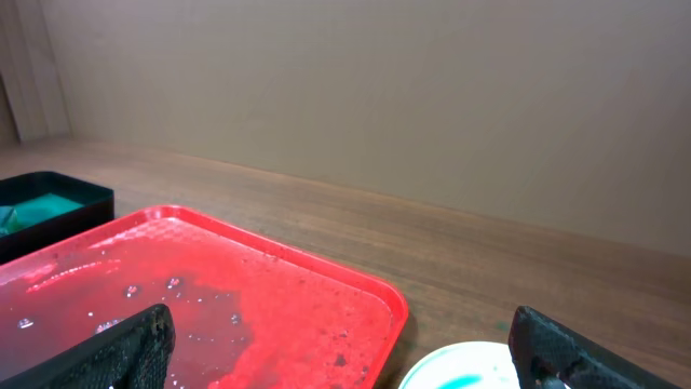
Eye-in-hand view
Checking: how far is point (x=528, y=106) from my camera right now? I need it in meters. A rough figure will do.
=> 0.52 m
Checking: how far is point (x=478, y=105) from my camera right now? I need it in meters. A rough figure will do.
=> 0.54 m
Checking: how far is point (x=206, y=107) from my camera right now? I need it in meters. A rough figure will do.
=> 0.73 m
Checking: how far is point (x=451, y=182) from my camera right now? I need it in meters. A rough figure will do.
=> 0.60 m
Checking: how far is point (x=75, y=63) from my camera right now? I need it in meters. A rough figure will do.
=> 0.83 m
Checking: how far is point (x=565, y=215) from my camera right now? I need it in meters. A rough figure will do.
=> 0.55 m
